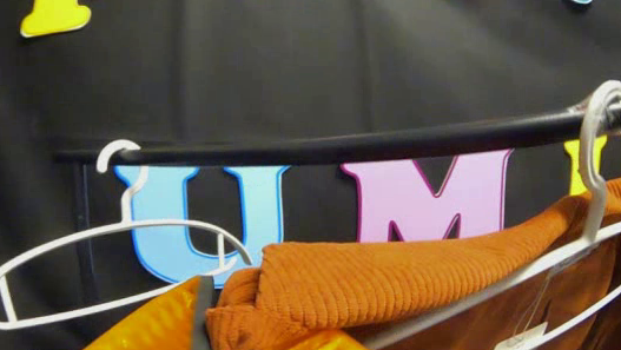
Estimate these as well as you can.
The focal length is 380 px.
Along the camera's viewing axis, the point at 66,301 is 64.7 centimetres out.
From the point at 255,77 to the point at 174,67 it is 15.3 centimetres.
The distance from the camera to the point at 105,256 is 62.7 centimetres.
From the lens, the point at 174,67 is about 63.5 centimetres away.
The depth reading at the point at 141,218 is 62.9 centimetres.
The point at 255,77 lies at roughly 65.1 centimetres from the camera.
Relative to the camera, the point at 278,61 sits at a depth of 65.4 centimetres.
